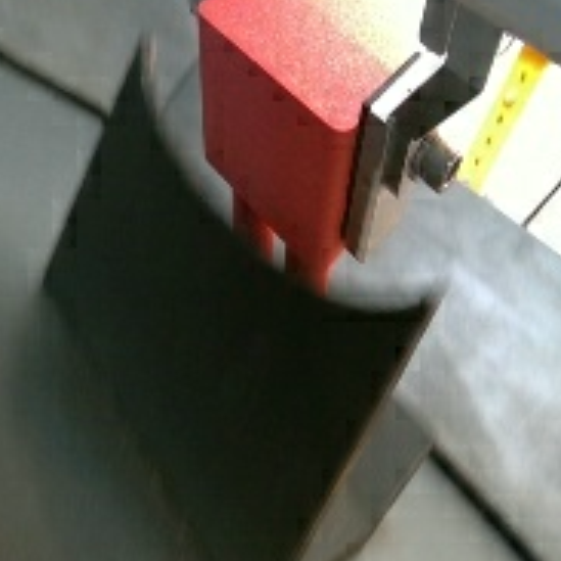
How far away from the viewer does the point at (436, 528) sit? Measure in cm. 23.9 centimetres.
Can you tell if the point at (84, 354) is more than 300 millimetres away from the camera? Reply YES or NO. NO.
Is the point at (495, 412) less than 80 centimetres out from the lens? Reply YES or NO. YES.
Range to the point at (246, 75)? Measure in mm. 120 millimetres.
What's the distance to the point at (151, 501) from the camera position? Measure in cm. 12.9 centimetres.
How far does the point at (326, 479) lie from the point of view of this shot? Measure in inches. 4.4 inches.
